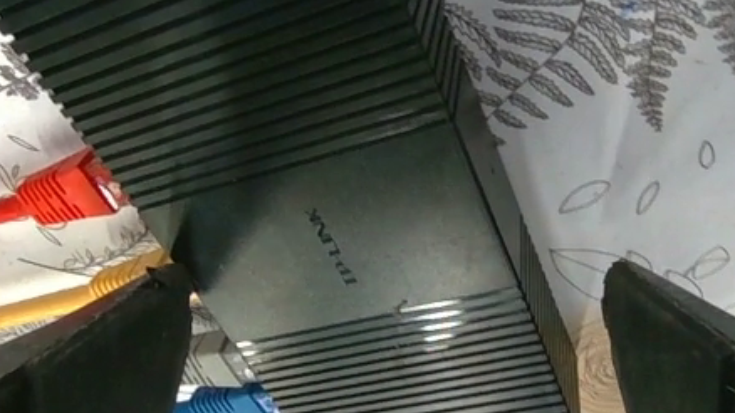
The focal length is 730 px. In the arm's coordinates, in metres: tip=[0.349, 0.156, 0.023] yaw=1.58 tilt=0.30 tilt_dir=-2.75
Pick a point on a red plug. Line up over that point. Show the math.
Red plug: pixel (71, 190)
Going straight down, the gripper lands at: (397, 278)
Gap right in the image ≈ -0.070 m
Gap up in the image ≈ 0.014 m
Image right, in the arm's axes = (cos(yaw), sin(yaw)) = (cos(1.58), sin(1.58)) = (-0.009, 1.000)
Image up, in the arm's axes = (-sin(yaw), cos(yaw)) = (-1.000, -0.009)
Move = gap right × image right + gap up × image up = -0.070 × (-0.009, 1.000) + 0.014 × (-1.000, -0.009) = (-0.013, -0.070) m
Goal = tip + move = (0.349, 0.156) + (-0.013, -0.070) = (0.336, 0.086) m
Length of the move = √((-0.013)² + (-0.070)²) = 0.071 m
Lined up already (within 0.02 m)? 0.071 ≥ 0.02, so no
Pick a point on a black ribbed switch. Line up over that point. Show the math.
Black ribbed switch: pixel (218, 9)
Going straight down, the gripper lands at: (397, 278)
Gap right in the image ≈ -0.026 m
Gap up in the image ≈ 0.060 m
Image right, in the arm's axes = (cos(yaw), sin(yaw)) = (cos(1.58), sin(1.58)) = (-0.009, 1.000)
Image up, in the arm's axes = (-sin(yaw), cos(yaw)) = (-1.000, -0.009)
Move = gap right × image right + gap up × image up = -0.026 × (-0.009, 1.000) + 0.060 × (-1.000, -0.009) = (-0.060, -0.027) m
Goal = tip + move = (0.349, 0.156) + (-0.060, -0.027) = (0.289, 0.129) m
Length of the move = √((-0.060)² + (-0.027)²) = 0.066 m
Lined up already (within 0.02 m)? 0.066 ≥ 0.02, so no
